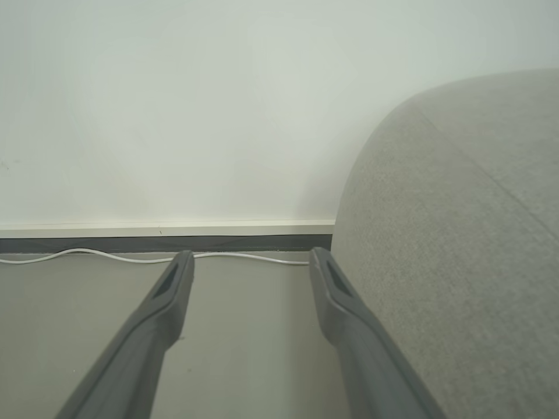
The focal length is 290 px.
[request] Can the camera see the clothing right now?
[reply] no
[request] Quick check: how far is the white wall @ [166, 116] from the point at [123, 345] (cm)?
[reply] 41.8 centimeters
[request] Let me know how far beyond the grey sofa @ [487, 233] the point at [134, 57] sits along the viewing direction. (in cm)
[reply] 22.9 centimeters
